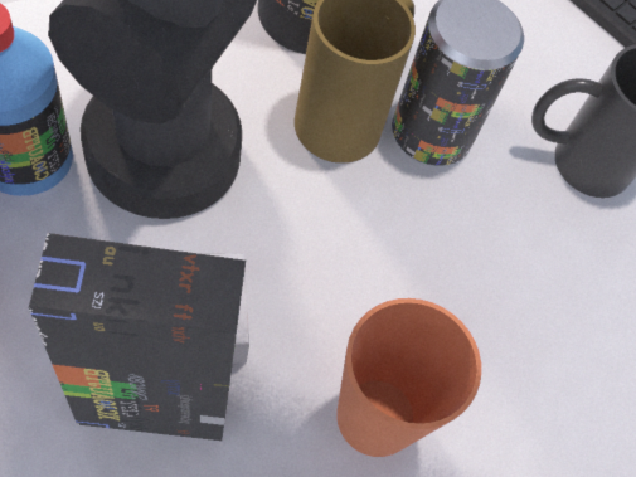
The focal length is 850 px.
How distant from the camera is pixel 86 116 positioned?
599 mm

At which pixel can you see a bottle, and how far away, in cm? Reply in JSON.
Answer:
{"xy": [6, 101], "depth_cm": 51.8}

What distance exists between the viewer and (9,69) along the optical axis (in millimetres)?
512

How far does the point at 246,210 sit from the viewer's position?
2.035 ft

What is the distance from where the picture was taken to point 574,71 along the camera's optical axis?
72.9cm

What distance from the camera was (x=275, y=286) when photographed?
595 mm

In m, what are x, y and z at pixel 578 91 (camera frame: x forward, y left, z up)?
(0.607, -0.185, 0.104)

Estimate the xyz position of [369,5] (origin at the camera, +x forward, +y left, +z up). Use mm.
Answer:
(597, -36, 159)

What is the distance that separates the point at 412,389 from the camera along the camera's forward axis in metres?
0.553

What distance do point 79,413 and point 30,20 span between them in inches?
12.88

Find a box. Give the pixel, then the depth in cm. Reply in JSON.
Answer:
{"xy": [139, 334], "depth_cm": 38.9}

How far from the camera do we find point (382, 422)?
0.455m

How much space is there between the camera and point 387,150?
2.175 ft

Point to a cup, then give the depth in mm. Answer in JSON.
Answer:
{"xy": [404, 375], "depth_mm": 551}
